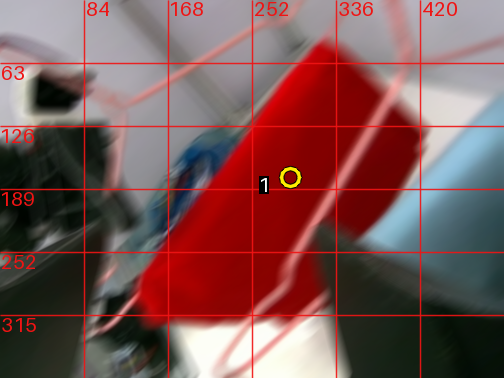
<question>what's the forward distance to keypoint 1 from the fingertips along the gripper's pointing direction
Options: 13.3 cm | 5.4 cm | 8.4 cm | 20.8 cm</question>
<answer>13.3 cm</answer>
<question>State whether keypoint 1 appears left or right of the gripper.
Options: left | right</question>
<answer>right</answer>
